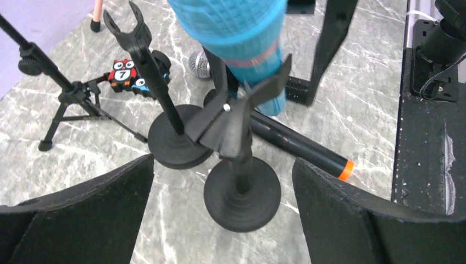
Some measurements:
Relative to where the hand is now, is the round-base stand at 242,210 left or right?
right

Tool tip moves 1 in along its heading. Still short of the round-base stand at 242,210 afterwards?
yes

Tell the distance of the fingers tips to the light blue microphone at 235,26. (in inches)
3.4

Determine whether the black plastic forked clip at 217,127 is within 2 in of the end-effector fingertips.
yes

